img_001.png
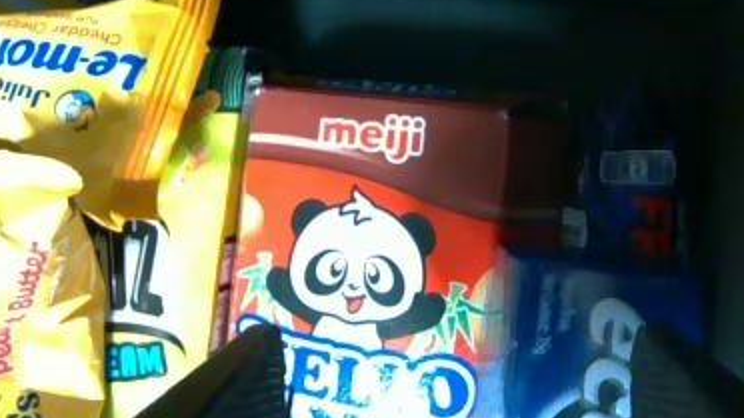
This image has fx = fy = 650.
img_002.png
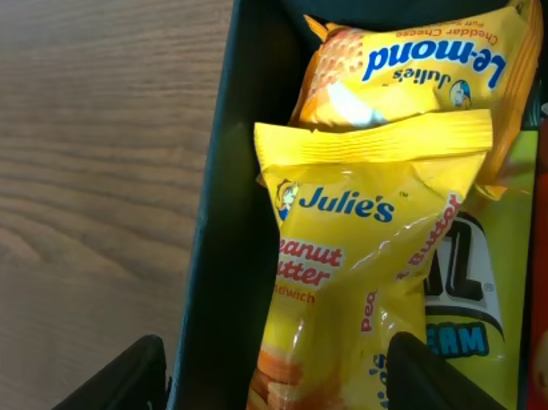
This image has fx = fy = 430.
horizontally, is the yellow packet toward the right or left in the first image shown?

left

